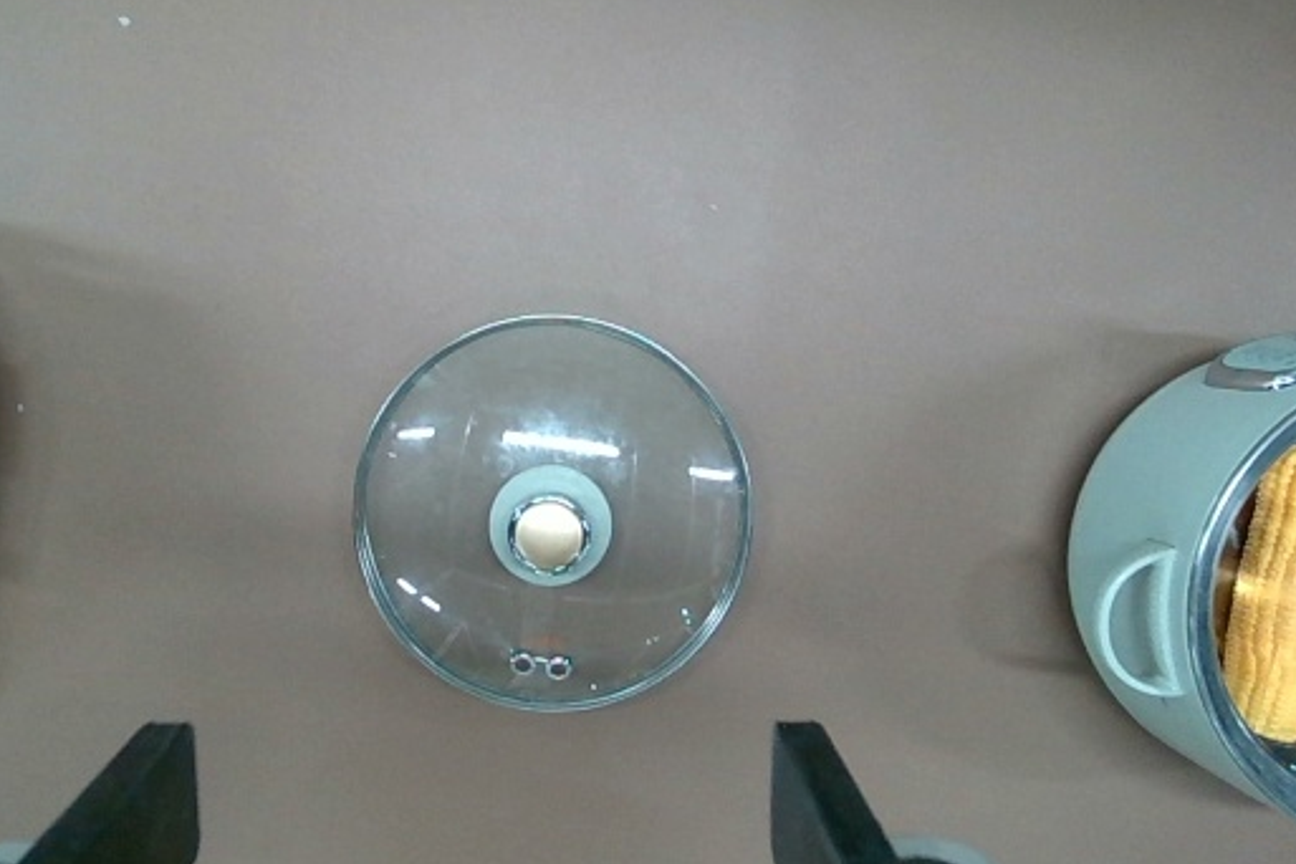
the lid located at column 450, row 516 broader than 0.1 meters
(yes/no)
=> Yes
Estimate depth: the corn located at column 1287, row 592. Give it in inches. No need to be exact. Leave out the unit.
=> 20
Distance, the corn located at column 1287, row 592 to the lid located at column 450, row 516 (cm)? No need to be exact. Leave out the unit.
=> 46
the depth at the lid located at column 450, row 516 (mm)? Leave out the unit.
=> 595
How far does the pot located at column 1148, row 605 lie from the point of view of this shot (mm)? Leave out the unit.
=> 491
